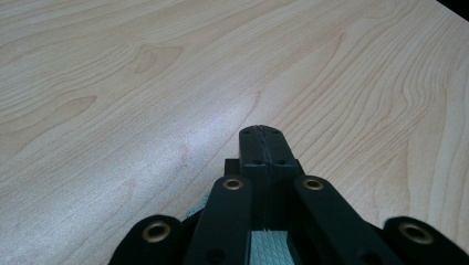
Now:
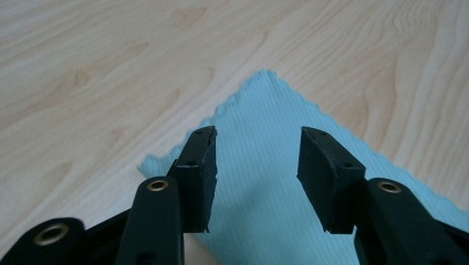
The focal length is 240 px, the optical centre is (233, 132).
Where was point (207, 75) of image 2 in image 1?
[176, 157]
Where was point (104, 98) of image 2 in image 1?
[12, 193]
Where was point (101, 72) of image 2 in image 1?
[14, 143]
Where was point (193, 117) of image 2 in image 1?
hidden
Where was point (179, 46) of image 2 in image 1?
[141, 106]
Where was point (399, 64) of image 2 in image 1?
[411, 151]
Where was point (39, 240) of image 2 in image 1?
on the gripper
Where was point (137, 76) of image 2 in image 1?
[73, 154]
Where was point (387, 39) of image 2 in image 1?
[397, 113]
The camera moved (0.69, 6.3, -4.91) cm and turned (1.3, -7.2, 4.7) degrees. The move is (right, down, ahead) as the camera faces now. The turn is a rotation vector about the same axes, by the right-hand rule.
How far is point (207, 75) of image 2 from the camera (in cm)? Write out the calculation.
In image 1: (176, 157)
Lens distortion: small
Corrected for the turn = (176, 157) rotated by (-1.3, 7.2, -4.7) degrees = (209, 165)
Shift in y = 165 − 75 = 90 px
Pixels from centre = 165 − 132 = 33 px
Depth = (focal length × move down − pixels from centre × move ahead) / shift = (240 × 6.3 − 33 × (-4.91)) / 90 = (1512 − (-162.03)) / 90 = 1674.03 / 90 = 18.6 cm
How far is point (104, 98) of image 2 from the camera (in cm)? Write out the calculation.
In image 1: (12, 193)
Lens distortion: small
Corrected for the turn = (12, 193) rotated by (-1.3, 7.2, -4.7) degrees = (66, 208)
Shift in y = 208 − 98 = 110 px
Pixels from centre = 208 − 132 = 76 px
Depth = (focal length × move down − pixels from centre × move ahead) / shift = (240 × 6.3 − 76 × (-4.91)) / 110 = (1512 − (-373.16)) / 110 = 1885.16 / 110 = 17.1 cm
